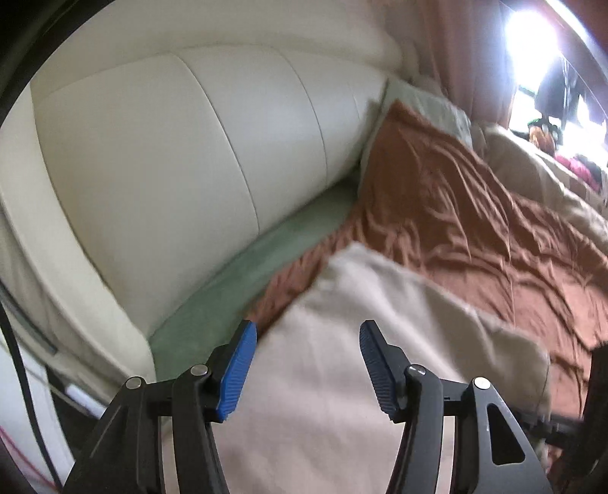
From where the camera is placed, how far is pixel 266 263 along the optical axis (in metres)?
0.424

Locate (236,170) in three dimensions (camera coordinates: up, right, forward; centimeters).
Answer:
(13.4, -10.0, 30.8)

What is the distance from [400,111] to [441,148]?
176 mm

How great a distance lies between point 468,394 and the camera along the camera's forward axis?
2.30 inches

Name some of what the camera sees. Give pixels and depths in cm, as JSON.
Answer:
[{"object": "pale cream garment", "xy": [342, 380], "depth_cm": 17.4}, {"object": "cream padded headboard", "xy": [171, 171], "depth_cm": 23.5}, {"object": "brown pillow", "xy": [403, 152], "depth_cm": 50.4}, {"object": "brown blanket", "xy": [475, 236], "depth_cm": 42.3}]

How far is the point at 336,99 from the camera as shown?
43.9 centimetres

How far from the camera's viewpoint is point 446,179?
1.527 feet

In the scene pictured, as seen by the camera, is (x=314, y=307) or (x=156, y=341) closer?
(x=314, y=307)

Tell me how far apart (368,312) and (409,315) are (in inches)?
1.76

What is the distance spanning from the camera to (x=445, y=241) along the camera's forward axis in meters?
0.400

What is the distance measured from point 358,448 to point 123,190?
1.104 ft

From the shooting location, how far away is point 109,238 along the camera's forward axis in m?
0.197

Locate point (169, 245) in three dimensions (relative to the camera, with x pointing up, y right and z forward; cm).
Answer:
(2.3, -17.8, 26.9)

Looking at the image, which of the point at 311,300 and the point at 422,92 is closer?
the point at 311,300

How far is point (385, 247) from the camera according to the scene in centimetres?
39.4

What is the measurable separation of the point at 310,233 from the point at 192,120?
1.053 feet

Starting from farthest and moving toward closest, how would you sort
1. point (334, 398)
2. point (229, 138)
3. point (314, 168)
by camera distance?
point (314, 168), point (229, 138), point (334, 398)

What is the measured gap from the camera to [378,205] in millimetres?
497
